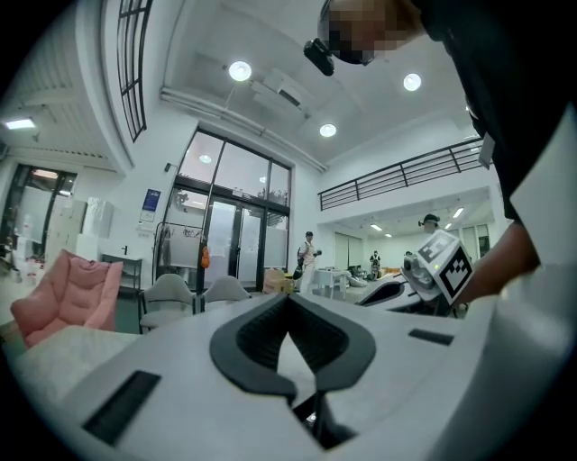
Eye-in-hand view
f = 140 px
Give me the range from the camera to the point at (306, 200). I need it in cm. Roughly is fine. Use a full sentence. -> Along the camera's viewing axis, the point at (306, 200) is 504 centimetres out.
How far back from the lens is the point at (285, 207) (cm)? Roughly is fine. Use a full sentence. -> The depth of the point at (285, 207) is 470 centimetres.
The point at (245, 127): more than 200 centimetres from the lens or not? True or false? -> True
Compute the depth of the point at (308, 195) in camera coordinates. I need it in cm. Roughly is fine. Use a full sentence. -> From where the picture was taken, the point at (308, 195) is about 517 centimetres away.
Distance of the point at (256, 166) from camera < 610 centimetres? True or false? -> True
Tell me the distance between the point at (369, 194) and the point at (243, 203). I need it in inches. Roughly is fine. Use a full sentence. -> The distance of the point at (369, 194) from the point at (243, 203) is about 155 inches.
